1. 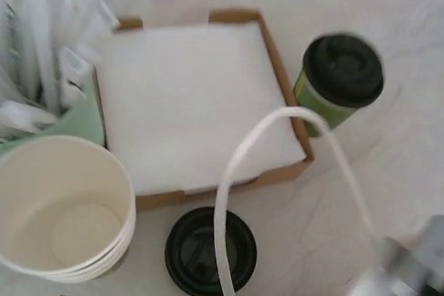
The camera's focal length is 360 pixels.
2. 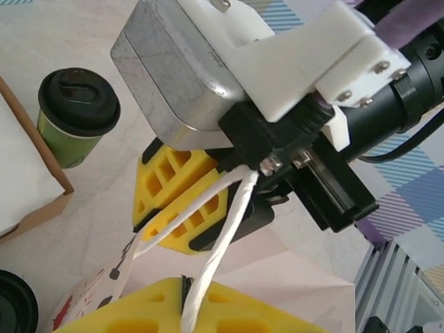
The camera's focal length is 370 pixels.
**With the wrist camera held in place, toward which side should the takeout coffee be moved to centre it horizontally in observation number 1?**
left

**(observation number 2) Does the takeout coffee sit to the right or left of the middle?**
left

